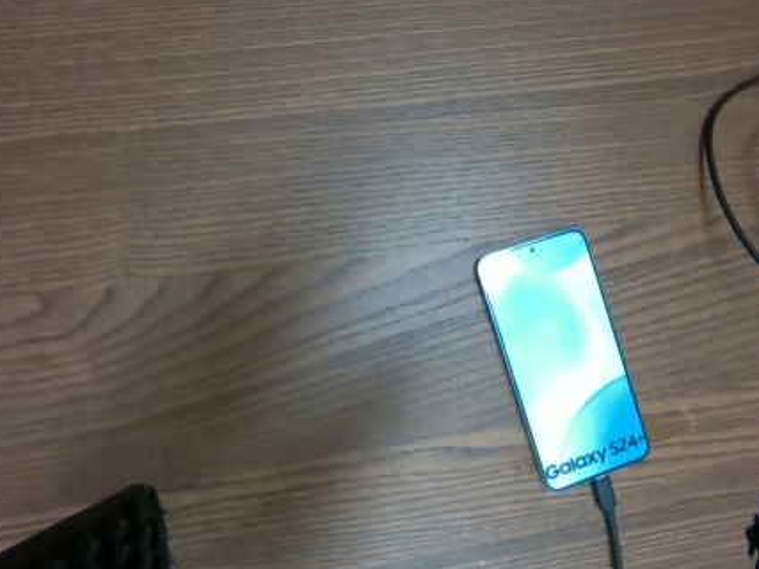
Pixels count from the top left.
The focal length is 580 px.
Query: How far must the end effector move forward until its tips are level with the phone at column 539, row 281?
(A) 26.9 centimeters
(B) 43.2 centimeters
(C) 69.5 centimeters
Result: (A) 26.9 centimeters
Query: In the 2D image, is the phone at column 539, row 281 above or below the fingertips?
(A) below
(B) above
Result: (B) above
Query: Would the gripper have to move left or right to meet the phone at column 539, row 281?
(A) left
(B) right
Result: (B) right
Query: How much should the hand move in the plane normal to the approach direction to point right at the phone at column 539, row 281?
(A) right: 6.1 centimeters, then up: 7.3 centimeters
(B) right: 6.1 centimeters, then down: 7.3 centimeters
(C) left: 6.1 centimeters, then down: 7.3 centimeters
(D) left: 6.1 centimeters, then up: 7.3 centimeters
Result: (B) right: 6.1 centimeters, then down: 7.3 centimeters
